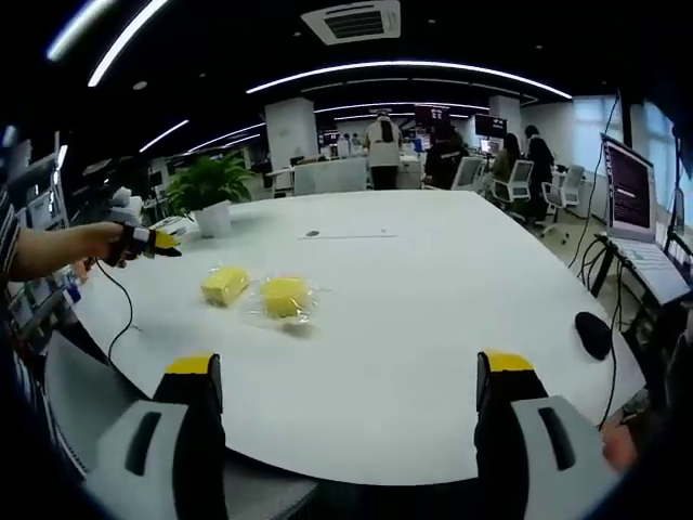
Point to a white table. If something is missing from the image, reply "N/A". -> 433,313
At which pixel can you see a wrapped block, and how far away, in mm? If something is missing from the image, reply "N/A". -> 285,297, 355 mm
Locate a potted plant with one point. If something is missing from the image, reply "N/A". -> 211,186
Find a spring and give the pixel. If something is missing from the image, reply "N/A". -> N/A
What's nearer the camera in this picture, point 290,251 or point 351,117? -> Point 290,251
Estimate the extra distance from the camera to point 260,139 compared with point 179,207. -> 3975 mm
